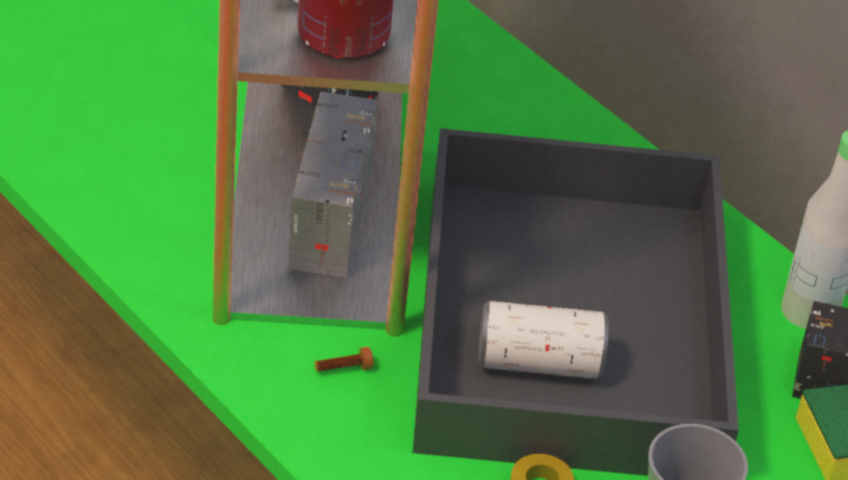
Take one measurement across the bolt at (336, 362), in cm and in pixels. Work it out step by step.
True size: about 5.6 cm
Endpoints: (315, 366), (372, 357)
Apparent size = sqrt((372 - 315)^2 + (366 - 357)^2) = 58 px
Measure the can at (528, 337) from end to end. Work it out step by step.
True size: about 12.4 cm
Endpoints: (480, 333), (606, 346)
Apparent size = sqrt((606 - 480)^2 + (346 - 333)^2) = 127 px
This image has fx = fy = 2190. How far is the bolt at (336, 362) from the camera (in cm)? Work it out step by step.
Depth = focal length * true size / apparent size = 2190 * 5.6 / 58 = 211.4 cm
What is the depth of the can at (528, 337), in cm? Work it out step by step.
Depth = focal length * true size / apparent size = 2190 * 12.4 / 127 = 213.8 cm
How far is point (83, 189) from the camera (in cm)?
232.4
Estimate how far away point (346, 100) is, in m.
2.297
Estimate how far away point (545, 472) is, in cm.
206.7
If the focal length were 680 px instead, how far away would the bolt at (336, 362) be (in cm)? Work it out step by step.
Depth = focal length * true size / apparent size = 680 * 5.6 / 58 = 65.7 cm
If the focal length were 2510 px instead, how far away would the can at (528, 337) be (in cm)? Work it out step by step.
Depth = focal length * true size / apparent size = 2510 * 12.4 / 127 = 245.1 cm
